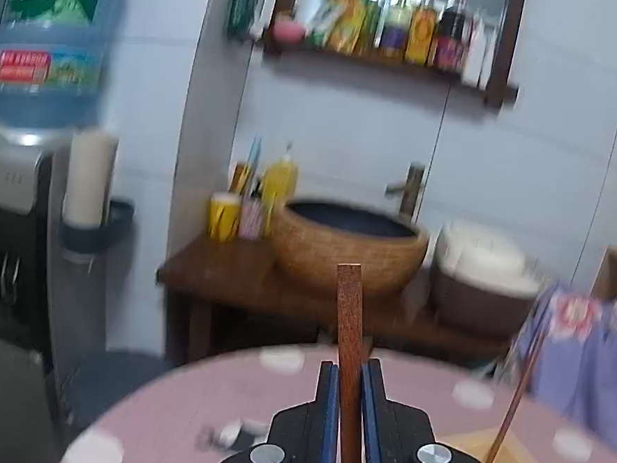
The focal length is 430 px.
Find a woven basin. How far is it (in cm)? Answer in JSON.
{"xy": [313, 234], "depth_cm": 87.7}
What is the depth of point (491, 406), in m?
0.642
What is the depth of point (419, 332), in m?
0.880
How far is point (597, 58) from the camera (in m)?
1.102
